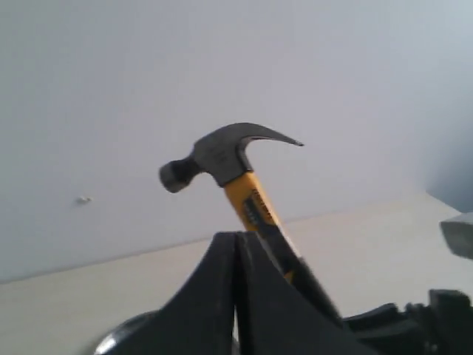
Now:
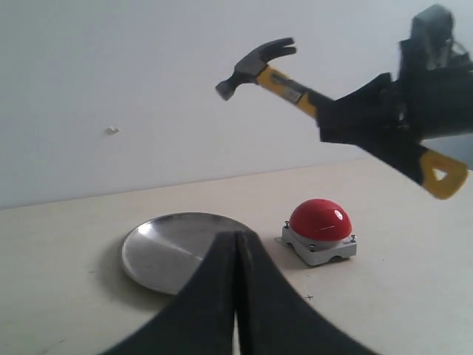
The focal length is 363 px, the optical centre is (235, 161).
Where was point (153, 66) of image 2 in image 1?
[130, 130]
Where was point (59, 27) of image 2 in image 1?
[13, 95]
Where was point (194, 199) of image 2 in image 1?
[174, 274]
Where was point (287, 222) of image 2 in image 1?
hidden
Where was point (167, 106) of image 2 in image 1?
[146, 170]
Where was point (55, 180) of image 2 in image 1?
[14, 255]
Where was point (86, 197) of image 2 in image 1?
[51, 269]
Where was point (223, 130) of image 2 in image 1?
[211, 188]
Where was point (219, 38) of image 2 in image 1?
[209, 94]
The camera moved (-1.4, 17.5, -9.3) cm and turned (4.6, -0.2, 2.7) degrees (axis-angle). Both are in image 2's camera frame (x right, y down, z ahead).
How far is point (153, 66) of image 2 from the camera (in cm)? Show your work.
Same point in image 1: (130, 130)
Lens distortion: small
Corrected for the turn = (130, 130) rotated by (-4.6, 0.2, -2.7) degrees = (131, 164)
Shift in y = 164 - 66 = 98 px
Pixels from centre = 164 - 161 = 3 px
Depth = (focal length × move down - pixels from centre × move ahead) / shift = (363 × 17.5 - 3 × (-9.3)) / 98 = (6352.5 - (-27.9)) / 98 = 6380.4 / 98 = 65.1 cm
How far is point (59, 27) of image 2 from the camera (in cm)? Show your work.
Same point in image 1: (13, 95)
Lens distortion: small
Corrected for the turn = (13, 95) rotated by (-4.6, 0.2, -2.7) degrees = (15, 135)
Shift in y = 135 - 27 = 108 px
Pixels from centre = 135 - 161 = -26 px
Depth = (focal length × move down - pixels from centre × move ahead) / shift = (363 × 17.5 - (-26) × (-9.3)) / 108 = (6352.5 - 241.8) / 108 = 6110.7 / 108 = 56.6 cm
